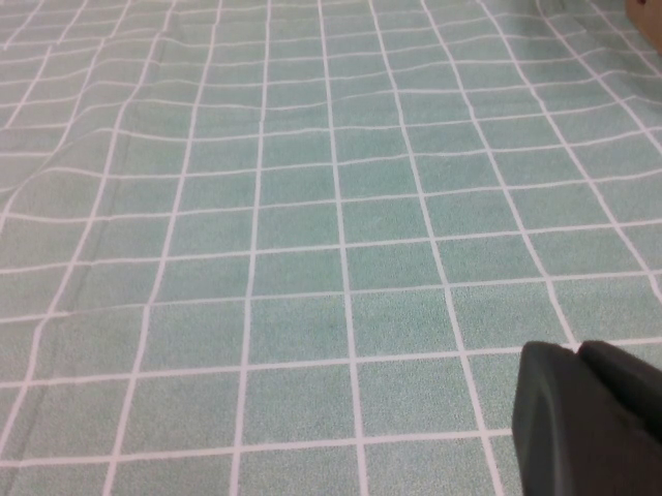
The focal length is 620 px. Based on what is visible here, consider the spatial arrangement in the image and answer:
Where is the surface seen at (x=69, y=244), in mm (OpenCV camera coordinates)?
(-139, -6, 341)

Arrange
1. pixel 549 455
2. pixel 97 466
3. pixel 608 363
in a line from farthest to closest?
pixel 97 466 > pixel 608 363 > pixel 549 455

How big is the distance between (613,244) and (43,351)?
0.275 m

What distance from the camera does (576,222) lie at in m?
0.326

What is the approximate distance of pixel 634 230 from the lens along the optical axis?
31.8cm

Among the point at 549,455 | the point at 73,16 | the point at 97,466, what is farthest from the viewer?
the point at 73,16

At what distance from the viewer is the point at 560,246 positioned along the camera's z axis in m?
0.314

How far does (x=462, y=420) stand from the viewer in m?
0.245

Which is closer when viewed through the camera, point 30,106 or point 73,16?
point 30,106

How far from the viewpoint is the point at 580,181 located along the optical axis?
0.350 meters

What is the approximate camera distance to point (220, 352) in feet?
0.912

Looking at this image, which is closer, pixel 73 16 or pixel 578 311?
pixel 578 311

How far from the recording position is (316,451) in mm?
239

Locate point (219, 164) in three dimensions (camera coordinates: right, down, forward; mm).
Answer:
(-67, -57, 389)

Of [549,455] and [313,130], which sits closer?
[549,455]

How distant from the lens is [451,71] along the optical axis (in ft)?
1.491

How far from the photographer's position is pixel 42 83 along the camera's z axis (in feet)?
1.601

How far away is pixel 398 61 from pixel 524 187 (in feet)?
0.573

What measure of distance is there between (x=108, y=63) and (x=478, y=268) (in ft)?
1.167

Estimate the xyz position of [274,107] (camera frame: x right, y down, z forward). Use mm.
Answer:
(-37, -104, 437)

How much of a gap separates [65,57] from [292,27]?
189mm

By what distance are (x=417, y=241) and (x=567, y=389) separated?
0.234 m

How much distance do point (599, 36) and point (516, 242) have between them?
249 mm
